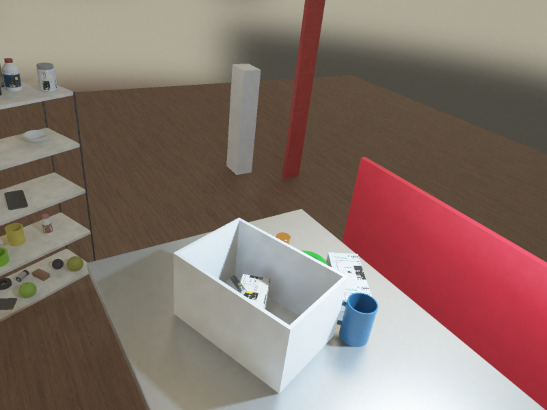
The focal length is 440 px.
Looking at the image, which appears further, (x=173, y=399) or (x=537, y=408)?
(x=537, y=408)

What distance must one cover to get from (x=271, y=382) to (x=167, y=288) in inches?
14.14

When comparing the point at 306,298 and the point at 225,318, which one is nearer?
the point at 225,318

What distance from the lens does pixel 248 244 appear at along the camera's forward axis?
104.2cm

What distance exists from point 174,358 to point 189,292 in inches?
5.23

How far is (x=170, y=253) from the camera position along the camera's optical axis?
1.169 meters

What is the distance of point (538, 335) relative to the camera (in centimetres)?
110.0

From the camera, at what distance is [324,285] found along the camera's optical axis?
0.935 m

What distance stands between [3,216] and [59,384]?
745 millimetres

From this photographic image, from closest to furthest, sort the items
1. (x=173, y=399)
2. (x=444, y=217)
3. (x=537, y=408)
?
(x=173, y=399) → (x=537, y=408) → (x=444, y=217)

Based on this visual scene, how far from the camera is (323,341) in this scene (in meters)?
0.935

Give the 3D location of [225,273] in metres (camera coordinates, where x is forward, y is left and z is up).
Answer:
(1.077, 0.118, -0.168)

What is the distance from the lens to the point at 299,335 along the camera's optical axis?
799mm

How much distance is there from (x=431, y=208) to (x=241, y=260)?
600 mm

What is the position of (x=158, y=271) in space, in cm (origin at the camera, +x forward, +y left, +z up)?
(110.2, 28.9, -16.7)

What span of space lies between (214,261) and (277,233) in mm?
328

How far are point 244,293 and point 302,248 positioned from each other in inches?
13.40

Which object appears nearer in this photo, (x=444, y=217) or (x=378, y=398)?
(x=378, y=398)

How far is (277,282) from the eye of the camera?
102.4 centimetres

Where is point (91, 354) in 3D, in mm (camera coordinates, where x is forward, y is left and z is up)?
(1926, 799, -658)

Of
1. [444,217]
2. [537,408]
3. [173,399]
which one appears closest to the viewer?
[173,399]

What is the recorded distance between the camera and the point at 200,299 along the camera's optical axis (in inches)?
35.29

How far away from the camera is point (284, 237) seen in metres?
1.240
